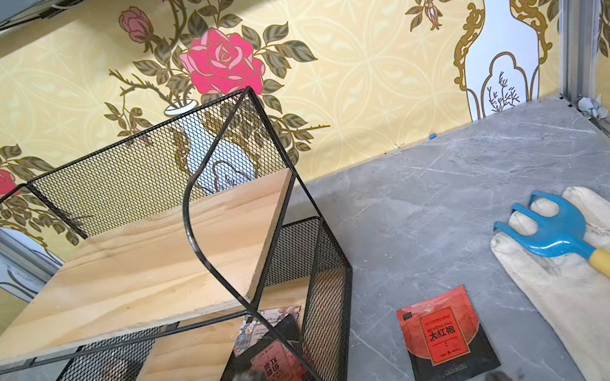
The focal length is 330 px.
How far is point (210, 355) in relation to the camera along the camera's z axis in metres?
0.43

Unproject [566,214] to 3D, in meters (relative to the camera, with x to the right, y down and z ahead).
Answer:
(0.279, 0.024, 0.306)

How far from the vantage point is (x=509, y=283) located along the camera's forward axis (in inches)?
12.32

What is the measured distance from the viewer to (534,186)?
38.2 cm

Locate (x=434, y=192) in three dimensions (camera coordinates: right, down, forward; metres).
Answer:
(0.195, 0.003, 0.466)

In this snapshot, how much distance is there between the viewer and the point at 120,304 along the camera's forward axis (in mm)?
309

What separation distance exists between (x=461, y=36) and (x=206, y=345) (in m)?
0.57

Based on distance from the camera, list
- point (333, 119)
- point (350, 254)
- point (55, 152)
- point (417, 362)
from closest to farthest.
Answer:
point (417, 362)
point (350, 254)
point (333, 119)
point (55, 152)

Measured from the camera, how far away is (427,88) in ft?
1.82

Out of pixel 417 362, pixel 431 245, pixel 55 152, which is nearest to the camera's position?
pixel 417 362

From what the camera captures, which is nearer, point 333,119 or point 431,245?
point 431,245

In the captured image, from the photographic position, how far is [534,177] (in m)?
0.39

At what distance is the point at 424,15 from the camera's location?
494mm

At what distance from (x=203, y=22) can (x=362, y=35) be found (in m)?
0.24

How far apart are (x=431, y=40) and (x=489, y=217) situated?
0.29m

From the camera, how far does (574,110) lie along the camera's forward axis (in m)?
0.44

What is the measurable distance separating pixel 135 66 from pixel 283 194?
1.367 ft

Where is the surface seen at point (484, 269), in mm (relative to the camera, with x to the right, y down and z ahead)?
(203, 83, 338)

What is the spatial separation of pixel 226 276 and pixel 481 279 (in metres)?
0.26

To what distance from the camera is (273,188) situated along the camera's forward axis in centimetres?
33.5

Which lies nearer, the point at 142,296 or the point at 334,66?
the point at 142,296

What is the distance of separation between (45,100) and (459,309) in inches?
28.53

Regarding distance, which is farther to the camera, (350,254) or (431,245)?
(350,254)
